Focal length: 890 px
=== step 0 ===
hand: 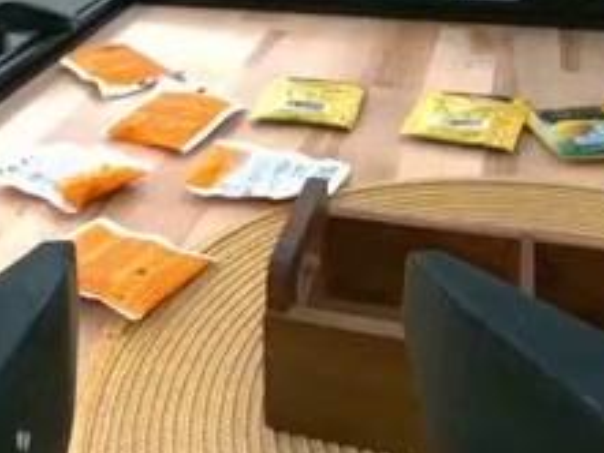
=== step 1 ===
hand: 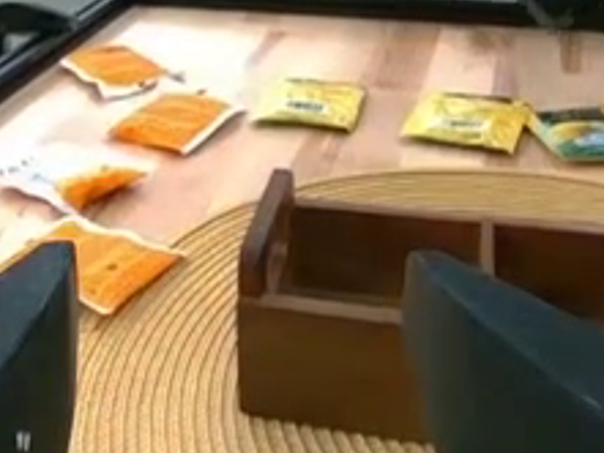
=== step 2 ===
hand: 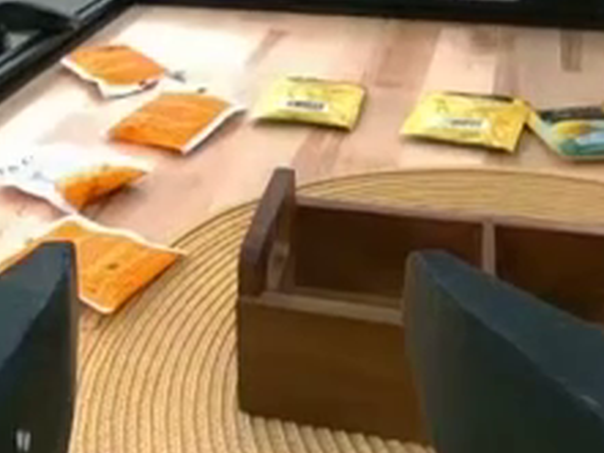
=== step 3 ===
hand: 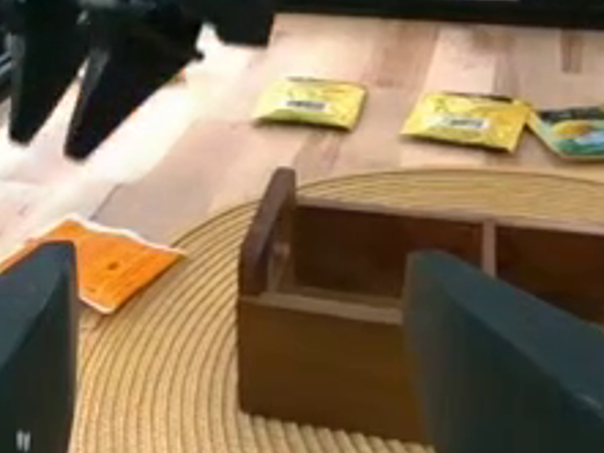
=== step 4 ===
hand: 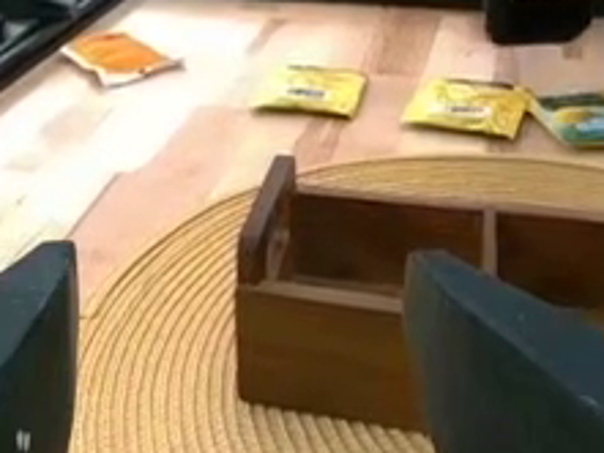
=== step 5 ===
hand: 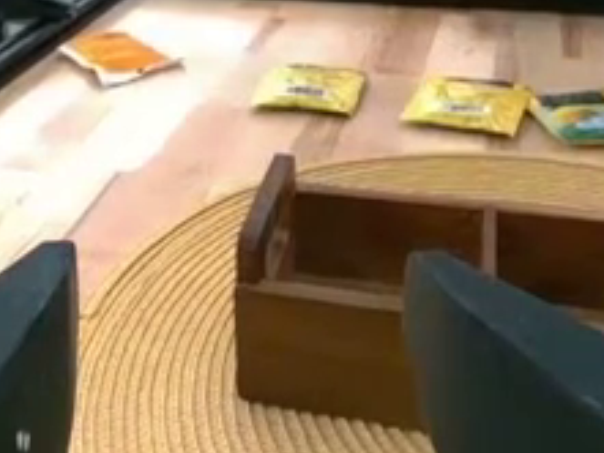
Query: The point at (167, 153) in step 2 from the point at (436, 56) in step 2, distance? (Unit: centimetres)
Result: Estimated: 22.9 cm.
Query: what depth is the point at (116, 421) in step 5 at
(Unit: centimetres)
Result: Depth: 31.1 cm.
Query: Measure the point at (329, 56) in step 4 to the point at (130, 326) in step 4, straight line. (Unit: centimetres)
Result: Best guess: 32.1 cm.
